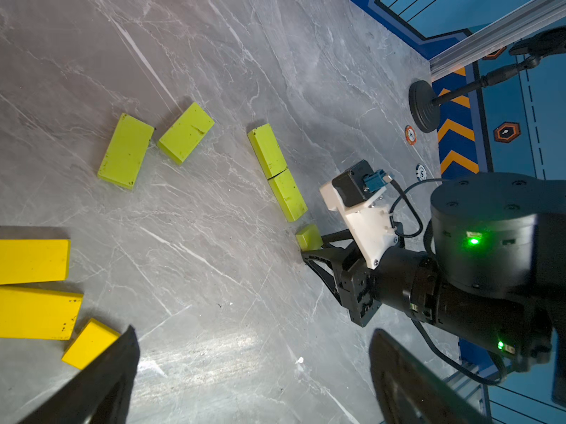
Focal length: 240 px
Input: Along its longest axis, how long is the lime-green block @ 121,165 in inches?
Output: 2.4
Input: What is the distance between the green brick @ 262,139 and the lime-green brick @ 283,186, measured point to point in inches?
Output: 2.4
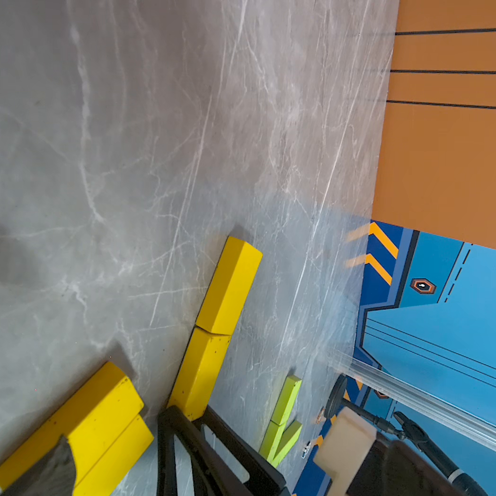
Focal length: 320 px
Input: Along its longest axis, how long is the yellow block @ 240,259 in inches?
Output: 2.4
